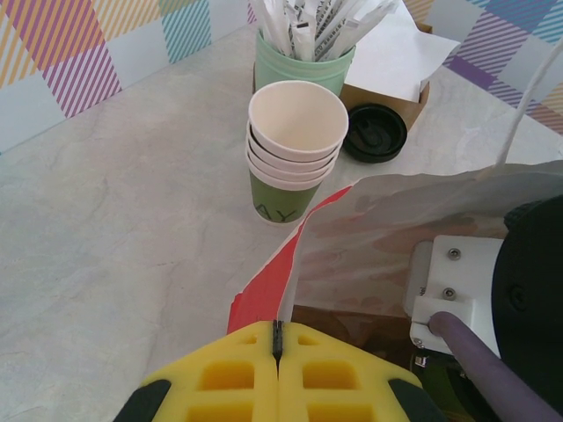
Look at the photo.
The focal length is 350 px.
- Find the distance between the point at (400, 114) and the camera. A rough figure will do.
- roughly 0.49 metres
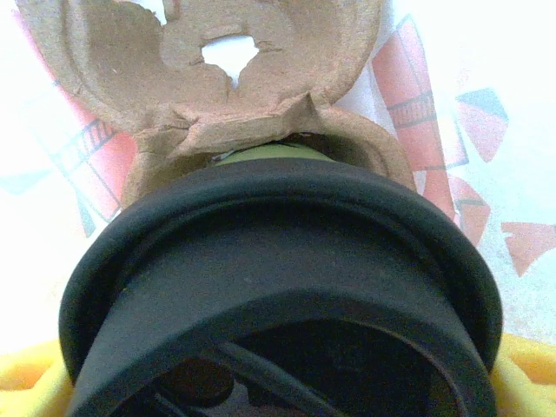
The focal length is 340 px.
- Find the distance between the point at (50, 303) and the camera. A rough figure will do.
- roughly 0.19 metres
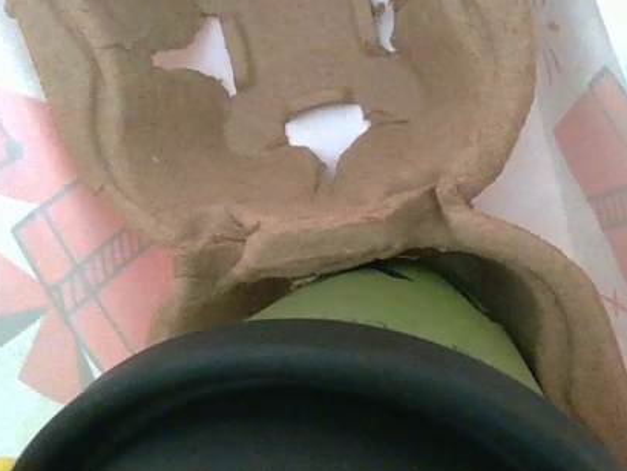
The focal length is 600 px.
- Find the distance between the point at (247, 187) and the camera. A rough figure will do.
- roughly 0.17 metres
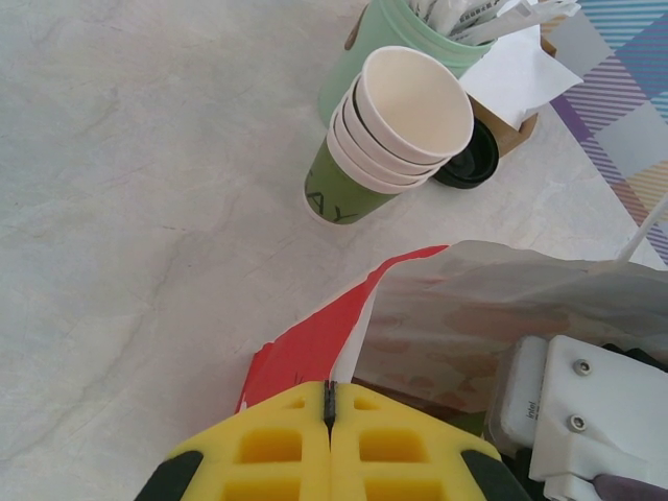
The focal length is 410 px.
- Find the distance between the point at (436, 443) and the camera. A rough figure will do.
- roughly 0.07 metres
